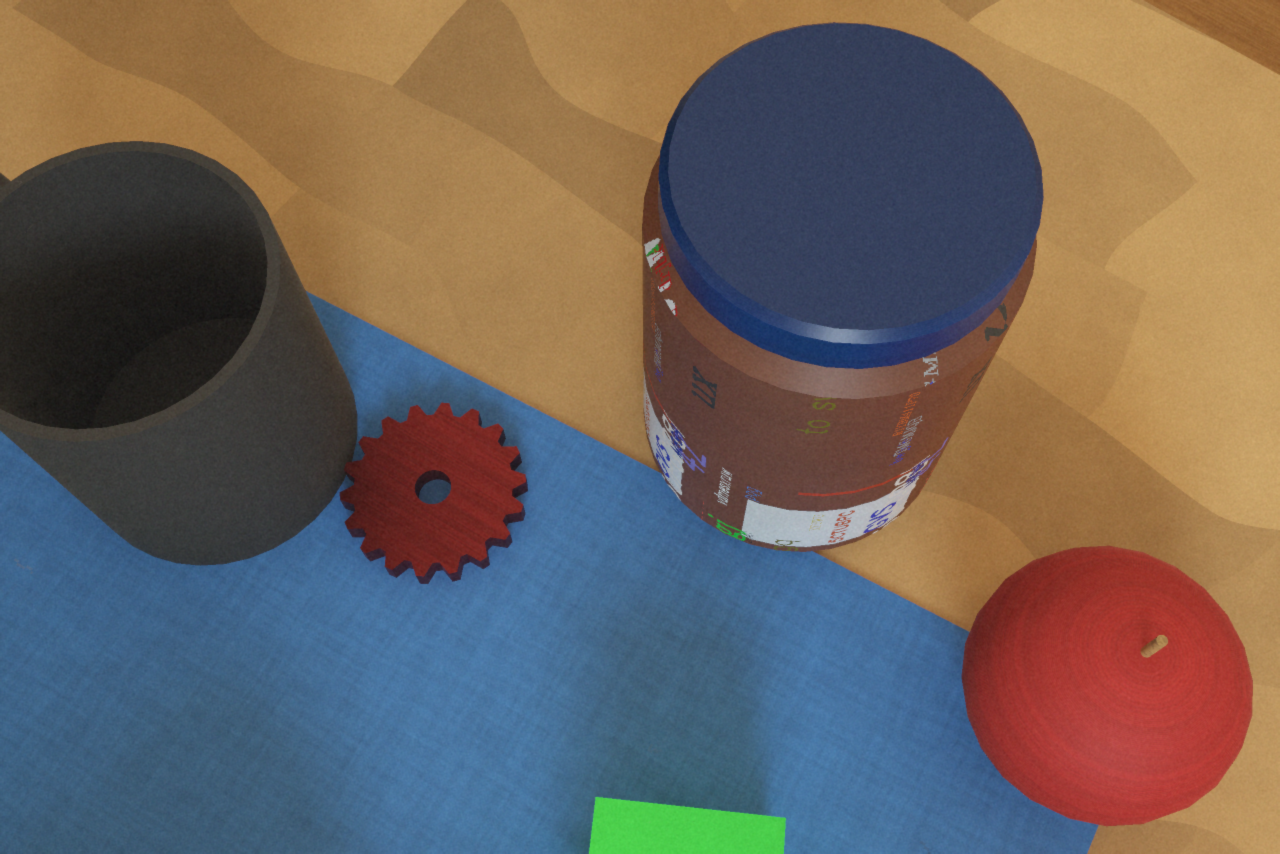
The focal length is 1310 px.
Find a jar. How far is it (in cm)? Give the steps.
Pixel: (828, 277)
Opposite edges: (642, 223), (998, 347)
Span in the image = sqrt((998 - 642)**2 + (347 - 223)**2) = 377 px
True span ~ 8.1 cm
Distance from the camera = focal length * true span / span in the image = 1310 * 8.1 / 377 = 28.1 cm
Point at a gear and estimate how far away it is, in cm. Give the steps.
Pixel: (446, 521)
Opposite edges: (340, 500), (527, 486)
Span in the image = sqrt((527 - 340)**2 + (500 - 486)**2) = 188 px
True span ~ 5.3 cm
Distance from the camera = focal length * true span / span in the image = 1310 * 5.3 / 188 = 36.9 cm
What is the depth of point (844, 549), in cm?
37.1
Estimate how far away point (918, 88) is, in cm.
27.9
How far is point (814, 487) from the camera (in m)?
0.319
